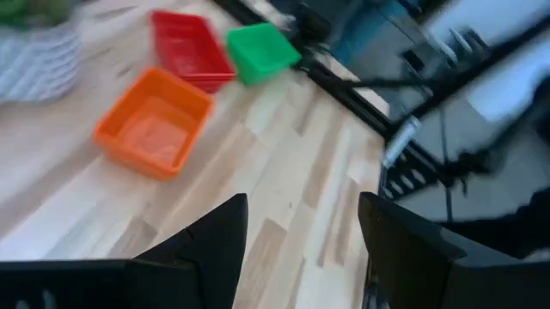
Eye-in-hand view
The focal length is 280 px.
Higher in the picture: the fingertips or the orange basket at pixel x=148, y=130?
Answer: the orange basket at pixel x=148, y=130
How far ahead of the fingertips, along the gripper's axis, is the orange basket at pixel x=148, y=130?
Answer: 0.341 m
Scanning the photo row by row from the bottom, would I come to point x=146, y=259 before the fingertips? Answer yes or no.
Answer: yes
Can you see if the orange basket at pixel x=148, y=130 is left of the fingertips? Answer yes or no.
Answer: yes
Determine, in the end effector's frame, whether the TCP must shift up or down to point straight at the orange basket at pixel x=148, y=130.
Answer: down
